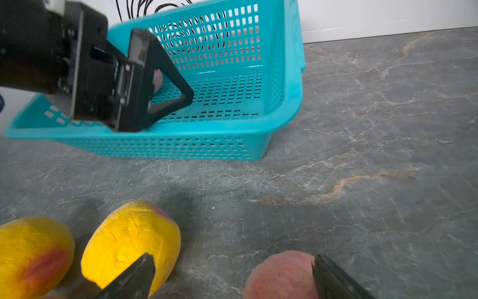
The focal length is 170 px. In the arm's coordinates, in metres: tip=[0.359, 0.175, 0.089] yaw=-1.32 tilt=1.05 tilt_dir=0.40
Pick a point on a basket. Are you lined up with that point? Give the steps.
Basket: pixel (233, 144)
Going straight down, the gripper lands at: (261, 253)
Error right in the picture: about -0.018 m
Error up in the picture: about 0.093 m
Picture right, in the arm's axes = (cos(yaw), sin(yaw)) = (cos(-1.32), sin(-1.32)) = (0.248, -0.969)
Picture up, in the arm's axes = (-sin(yaw), cos(yaw)) = (0.969, 0.248)
Move = error right * picture right + error up * picture up = -0.018 * (0.248, -0.969) + 0.093 * (0.969, 0.248) = (0.086, 0.041) m
New position = tip + move = (0.359, 0.175) + (0.086, 0.041) = (0.445, 0.216) m
Length of the move = sqrt(0.086^2 + 0.041^2) = 0.095 m
Lined up (within 0.02 m)? 0.095 >= 0.02, so no
